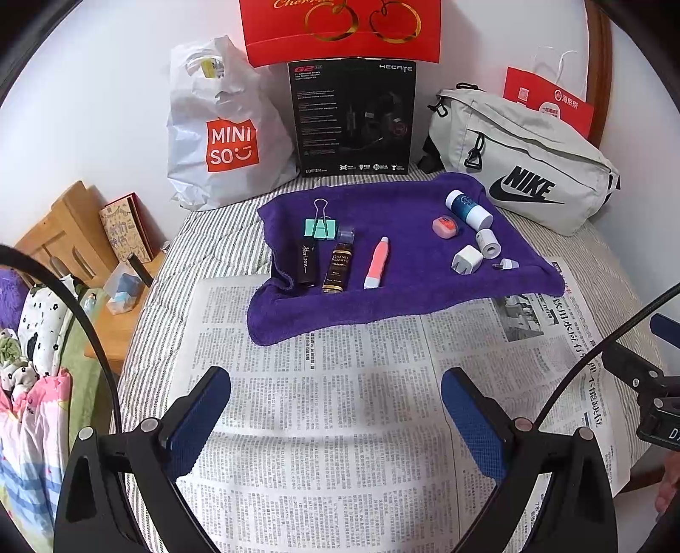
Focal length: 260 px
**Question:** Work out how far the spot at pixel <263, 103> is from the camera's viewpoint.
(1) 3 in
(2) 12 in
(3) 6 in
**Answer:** 2

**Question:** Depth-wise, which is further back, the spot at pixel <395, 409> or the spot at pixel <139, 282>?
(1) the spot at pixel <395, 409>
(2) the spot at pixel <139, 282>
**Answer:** 2

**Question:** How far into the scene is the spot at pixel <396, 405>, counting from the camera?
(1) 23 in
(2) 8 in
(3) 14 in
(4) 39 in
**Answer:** 2

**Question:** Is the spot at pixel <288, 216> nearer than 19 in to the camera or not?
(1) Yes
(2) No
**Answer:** 1

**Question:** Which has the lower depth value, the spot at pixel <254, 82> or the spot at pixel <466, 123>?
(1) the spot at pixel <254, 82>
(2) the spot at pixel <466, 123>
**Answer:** 1

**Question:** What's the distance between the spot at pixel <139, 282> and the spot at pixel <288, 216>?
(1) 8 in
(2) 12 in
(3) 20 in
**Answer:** 3

